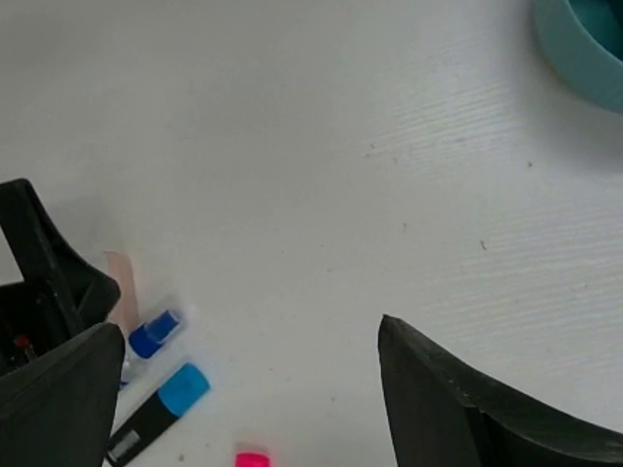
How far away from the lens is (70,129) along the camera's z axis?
450mm

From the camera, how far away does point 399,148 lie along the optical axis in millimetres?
399

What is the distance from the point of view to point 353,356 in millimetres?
403

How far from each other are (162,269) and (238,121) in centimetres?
12.4

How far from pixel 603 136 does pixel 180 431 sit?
356mm

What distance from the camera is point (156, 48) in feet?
1.430

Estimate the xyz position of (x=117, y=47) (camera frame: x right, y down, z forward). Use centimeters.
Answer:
(-15.1, -14.4, 44.3)

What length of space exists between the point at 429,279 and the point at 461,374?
0.967ft

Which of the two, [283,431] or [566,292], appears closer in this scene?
[566,292]

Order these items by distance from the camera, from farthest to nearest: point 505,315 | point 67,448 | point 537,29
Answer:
point 505,315 > point 537,29 > point 67,448

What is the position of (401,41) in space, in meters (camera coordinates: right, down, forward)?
(0.060, -0.129, 0.400)

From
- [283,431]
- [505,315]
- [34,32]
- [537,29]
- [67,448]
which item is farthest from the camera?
[34,32]

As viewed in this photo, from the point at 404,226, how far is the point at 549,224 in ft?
0.297

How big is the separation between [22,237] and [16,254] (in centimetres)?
1.1

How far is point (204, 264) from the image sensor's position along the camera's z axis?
426mm

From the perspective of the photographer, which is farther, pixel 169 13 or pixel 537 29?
pixel 169 13

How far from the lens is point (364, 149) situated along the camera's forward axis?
404mm

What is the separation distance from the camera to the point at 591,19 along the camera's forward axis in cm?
37.0

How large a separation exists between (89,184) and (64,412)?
37.3cm

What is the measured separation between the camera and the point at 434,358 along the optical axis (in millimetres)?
111

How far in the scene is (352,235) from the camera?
1.327ft

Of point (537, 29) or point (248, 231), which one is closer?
point (537, 29)

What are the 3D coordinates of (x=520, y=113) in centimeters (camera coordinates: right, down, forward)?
(13.4, -7.7, 38.4)
